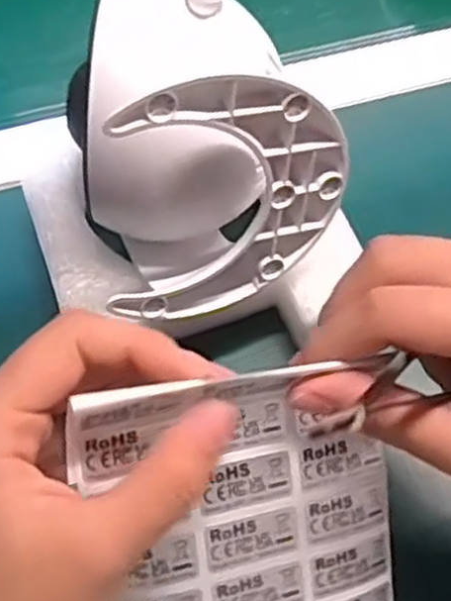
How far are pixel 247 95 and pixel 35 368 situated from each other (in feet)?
0.420

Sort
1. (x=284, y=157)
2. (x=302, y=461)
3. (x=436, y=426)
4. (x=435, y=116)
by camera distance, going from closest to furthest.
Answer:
(x=436, y=426) → (x=302, y=461) → (x=284, y=157) → (x=435, y=116)

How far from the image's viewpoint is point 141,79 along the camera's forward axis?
310mm

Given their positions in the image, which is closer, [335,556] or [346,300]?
[346,300]

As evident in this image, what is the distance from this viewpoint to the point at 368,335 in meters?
0.228

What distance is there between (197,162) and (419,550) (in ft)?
0.643

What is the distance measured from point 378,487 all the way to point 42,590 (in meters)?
0.117

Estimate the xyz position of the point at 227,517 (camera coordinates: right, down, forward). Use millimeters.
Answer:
(1, 70, 249)

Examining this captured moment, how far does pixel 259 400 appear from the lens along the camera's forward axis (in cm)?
24.7

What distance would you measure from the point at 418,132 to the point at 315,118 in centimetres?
46.0

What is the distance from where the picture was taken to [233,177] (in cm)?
32.2

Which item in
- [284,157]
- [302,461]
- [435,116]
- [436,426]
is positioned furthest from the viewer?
[435,116]

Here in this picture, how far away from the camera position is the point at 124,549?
8.22 inches

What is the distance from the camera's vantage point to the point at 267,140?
0.296m

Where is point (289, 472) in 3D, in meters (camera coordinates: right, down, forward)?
(0.021, 0.056, 0.255)

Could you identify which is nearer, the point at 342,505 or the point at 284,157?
the point at 342,505

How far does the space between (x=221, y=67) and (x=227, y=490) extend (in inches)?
6.89

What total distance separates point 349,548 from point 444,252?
0.349 ft

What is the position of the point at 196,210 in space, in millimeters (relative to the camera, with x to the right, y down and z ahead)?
(-13, -40, 341)

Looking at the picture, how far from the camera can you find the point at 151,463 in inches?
8.25

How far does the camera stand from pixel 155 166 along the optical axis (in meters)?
0.309

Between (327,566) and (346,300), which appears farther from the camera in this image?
(327,566)

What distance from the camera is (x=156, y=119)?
0.883 ft
